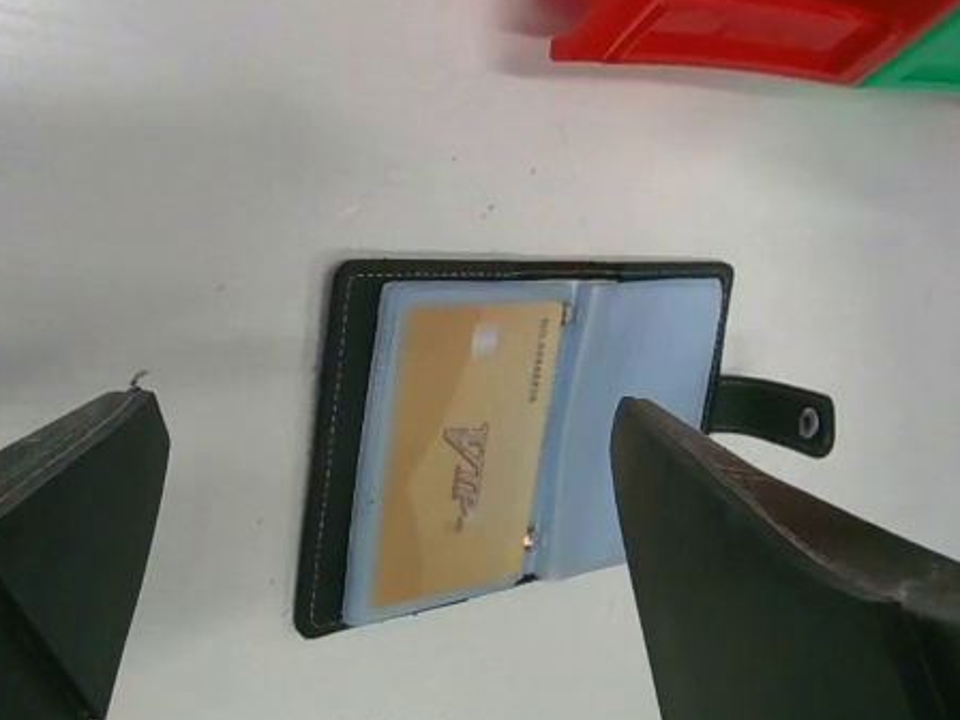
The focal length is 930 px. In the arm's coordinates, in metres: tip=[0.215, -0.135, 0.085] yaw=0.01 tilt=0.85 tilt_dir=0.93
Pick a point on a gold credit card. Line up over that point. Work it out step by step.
Gold credit card: pixel (478, 350)
Spot straight below the gripper: (199, 308)
Error right in the image: about 0.076 m
Error up in the image: about -0.021 m
Image right, in the arm's axes = (cos(yaw), sin(yaw)) = (cos(0.01), sin(0.01)) = (1.000, 0.010)
Image up, in the arm's axes = (-sin(yaw), cos(yaw)) = (-0.010, 1.000)
Move = error right * image right + error up * image up = 0.076 * (1.000, 0.010) + (-0.021) * (-0.010, 1.000) = (0.076, -0.020) m
Goal = tip + move = (0.215, -0.135) + (0.076, -0.020) = (0.291, -0.155) m
Distance to move = sqrt(0.076^2 + (-0.020)^2) = 0.079 m
Already lined up (within 0.02 m)? 0.079 >= 0.02, so no
